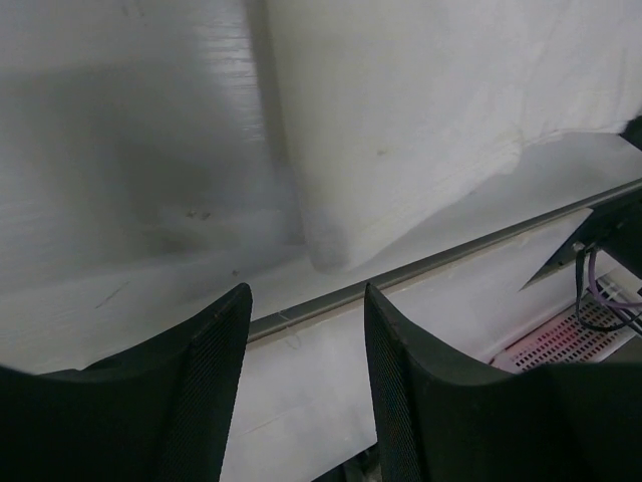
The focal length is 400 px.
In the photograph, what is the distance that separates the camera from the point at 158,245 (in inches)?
5.45

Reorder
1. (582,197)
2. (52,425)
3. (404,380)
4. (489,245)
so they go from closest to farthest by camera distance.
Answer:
(52,425) < (404,380) < (489,245) < (582,197)

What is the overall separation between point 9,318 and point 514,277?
39.0 cm

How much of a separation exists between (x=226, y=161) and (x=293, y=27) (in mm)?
45

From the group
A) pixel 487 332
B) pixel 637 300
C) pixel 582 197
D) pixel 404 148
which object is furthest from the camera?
pixel 637 300

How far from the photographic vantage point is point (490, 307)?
0.428 meters

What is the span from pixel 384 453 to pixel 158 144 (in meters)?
0.101

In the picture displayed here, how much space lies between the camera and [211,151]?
12.2 centimetres

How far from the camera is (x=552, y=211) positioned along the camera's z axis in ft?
1.078

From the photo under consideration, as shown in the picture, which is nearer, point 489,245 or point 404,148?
point 404,148

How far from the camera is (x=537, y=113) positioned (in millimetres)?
205

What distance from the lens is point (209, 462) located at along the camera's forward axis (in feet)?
0.311

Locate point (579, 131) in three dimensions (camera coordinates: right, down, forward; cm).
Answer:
(15.8, -6.9, 23.8)

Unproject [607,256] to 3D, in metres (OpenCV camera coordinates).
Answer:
(0.422, 0.017, 0.574)

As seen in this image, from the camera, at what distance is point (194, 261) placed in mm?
153

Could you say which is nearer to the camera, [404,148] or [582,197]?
[404,148]

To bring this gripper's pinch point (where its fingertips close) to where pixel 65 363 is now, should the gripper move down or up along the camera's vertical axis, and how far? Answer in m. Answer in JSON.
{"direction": "down", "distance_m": 0.031}

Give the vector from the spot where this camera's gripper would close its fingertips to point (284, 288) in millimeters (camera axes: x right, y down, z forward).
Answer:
(-13, 6, 51)

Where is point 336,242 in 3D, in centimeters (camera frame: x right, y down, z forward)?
(0.8, -0.1, 19.4)

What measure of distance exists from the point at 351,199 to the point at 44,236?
4.48 inches

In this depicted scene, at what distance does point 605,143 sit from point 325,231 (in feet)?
0.775

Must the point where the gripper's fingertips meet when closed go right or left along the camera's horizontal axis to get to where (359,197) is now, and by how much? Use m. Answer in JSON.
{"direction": "right", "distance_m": 0.023}

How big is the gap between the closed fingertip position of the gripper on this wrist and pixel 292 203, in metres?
0.035

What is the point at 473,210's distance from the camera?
0.819 feet

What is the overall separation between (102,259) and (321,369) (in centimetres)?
20.0

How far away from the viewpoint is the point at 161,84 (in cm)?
10.1

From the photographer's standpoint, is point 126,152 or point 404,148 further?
point 404,148
